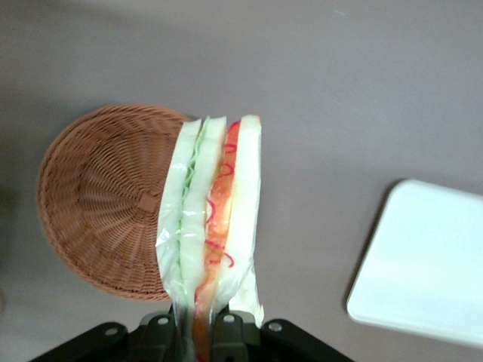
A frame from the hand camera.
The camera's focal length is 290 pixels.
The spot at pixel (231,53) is 0.000 metres above the table.
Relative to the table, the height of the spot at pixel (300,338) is 0.369 metres.
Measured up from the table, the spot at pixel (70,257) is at 0.049 metres.
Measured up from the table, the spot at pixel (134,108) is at 0.057 metres.
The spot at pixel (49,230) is 0.053 metres above the table.
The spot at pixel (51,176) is 0.047 metres above the table.
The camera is 0.448 metres above the table.
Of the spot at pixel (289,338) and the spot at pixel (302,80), the spot at pixel (289,338) is higher.
